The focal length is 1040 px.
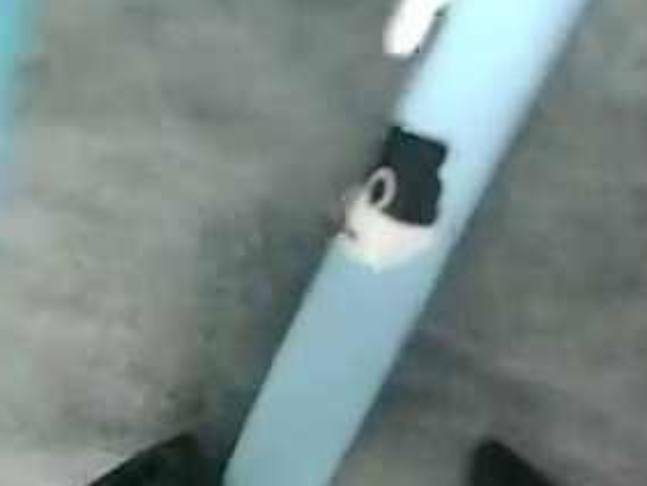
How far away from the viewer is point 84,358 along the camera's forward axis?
0.111 metres

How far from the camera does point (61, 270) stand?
4.23 inches

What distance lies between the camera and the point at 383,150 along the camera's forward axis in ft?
0.331

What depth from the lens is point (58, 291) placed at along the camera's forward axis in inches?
4.27

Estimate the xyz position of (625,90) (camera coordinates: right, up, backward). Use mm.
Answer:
(29, 14, -102)

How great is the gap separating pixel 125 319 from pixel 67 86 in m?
0.025

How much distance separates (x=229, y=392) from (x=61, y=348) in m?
0.019

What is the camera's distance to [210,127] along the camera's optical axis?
102 millimetres

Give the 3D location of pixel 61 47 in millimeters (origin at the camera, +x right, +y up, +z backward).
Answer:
(-25, 18, -99)

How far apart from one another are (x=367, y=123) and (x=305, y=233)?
1.3 cm

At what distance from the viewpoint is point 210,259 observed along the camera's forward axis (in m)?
0.107

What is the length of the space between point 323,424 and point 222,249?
0.071 feet

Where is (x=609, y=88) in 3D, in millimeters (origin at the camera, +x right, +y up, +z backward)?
(27, 15, -101)

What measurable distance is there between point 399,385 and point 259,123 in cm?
3.3

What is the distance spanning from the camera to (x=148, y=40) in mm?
99

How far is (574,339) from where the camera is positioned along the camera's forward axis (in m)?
0.111

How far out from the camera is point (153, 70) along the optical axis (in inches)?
3.94

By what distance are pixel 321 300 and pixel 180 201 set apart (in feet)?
0.057
